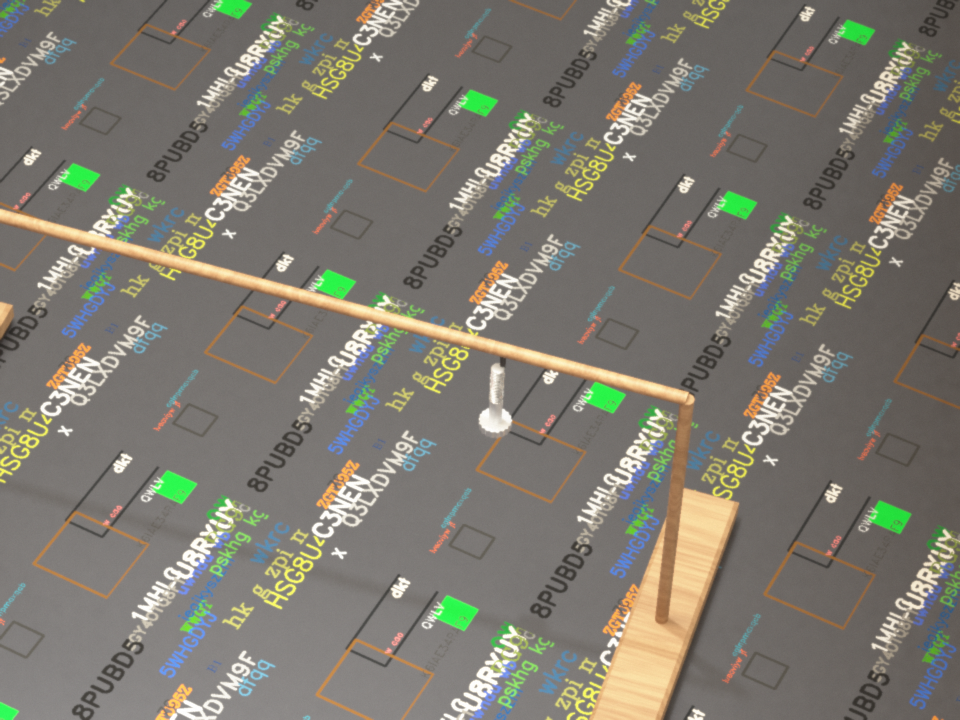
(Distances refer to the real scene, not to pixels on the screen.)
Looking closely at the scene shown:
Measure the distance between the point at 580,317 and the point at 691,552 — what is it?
0.165m

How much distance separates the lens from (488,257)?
1654 mm

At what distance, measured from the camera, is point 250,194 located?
1679mm

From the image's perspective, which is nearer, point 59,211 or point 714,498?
point 714,498

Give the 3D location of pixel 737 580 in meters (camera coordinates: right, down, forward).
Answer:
(0.120, 0.103, 1.520)

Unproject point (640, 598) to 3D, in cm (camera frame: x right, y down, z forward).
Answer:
(7.4, 10.9, 149.6)

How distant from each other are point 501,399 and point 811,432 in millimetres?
231

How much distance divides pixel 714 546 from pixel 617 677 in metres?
0.090

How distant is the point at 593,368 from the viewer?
138.1cm

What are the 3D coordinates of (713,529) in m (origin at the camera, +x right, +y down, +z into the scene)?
(0.109, 0.079, 1.525)

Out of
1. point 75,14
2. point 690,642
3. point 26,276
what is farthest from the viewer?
point 75,14

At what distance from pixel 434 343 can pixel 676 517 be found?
22.7cm

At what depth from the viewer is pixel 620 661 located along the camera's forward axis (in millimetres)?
1472

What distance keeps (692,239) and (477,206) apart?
112 mm

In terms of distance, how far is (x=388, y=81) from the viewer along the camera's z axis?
1.738m

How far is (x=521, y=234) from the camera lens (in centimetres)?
166.6

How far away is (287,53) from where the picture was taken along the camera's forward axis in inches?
68.91

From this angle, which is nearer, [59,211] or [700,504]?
[700,504]

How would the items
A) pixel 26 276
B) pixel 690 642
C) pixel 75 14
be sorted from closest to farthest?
1. pixel 690 642
2. pixel 26 276
3. pixel 75 14

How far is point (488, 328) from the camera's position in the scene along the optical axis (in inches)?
63.84

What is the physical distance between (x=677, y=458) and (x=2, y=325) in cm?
38.2

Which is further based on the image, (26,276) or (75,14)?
(75,14)

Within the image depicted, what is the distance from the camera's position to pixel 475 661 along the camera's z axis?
1485 mm
